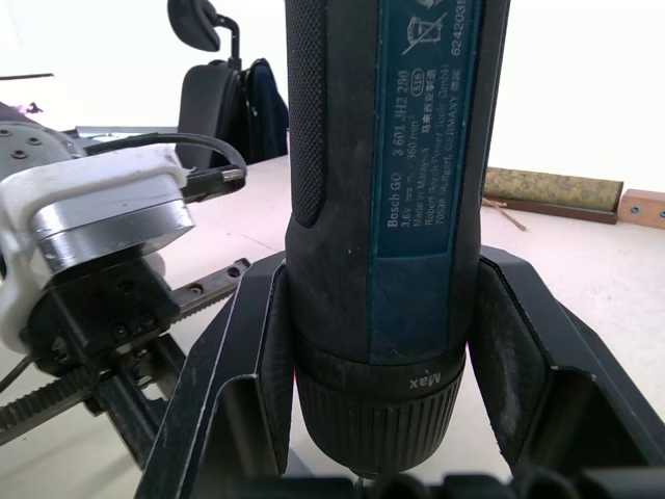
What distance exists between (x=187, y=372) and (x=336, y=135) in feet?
0.139

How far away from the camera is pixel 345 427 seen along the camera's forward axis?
0.269ft

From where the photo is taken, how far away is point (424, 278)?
69 millimetres

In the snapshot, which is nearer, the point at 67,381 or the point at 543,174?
the point at 67,381

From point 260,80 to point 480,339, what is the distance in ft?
3.008

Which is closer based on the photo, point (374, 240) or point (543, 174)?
point (374, 240)

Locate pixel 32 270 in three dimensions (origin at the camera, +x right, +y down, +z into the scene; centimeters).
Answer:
(-8.4, 0.7, 11.3)

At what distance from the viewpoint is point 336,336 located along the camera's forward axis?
7.4cm

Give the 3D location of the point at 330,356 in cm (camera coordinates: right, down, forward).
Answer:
(0.0, 2.1, 7.6)

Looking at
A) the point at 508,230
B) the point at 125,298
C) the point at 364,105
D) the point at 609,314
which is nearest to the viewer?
the point at 364,105

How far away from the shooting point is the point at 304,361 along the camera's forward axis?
82 millimetres

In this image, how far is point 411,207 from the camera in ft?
0.211

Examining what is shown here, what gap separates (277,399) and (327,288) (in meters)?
0.021

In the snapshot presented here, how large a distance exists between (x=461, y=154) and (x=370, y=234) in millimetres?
19

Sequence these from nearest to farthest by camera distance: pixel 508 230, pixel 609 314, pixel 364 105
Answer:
pixel 364 105 → pixel 609 314 → pixel 508 230

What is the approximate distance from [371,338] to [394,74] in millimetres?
43

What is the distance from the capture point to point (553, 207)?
0.506 meters

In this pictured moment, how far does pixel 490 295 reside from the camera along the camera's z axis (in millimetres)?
73

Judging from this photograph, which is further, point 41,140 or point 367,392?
point 41,140

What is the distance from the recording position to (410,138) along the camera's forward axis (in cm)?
6.1

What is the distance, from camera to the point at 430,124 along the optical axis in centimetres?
6.1

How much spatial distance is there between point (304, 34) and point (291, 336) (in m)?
0.055

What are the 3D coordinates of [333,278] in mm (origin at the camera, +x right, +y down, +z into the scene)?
(0, 5, 70)
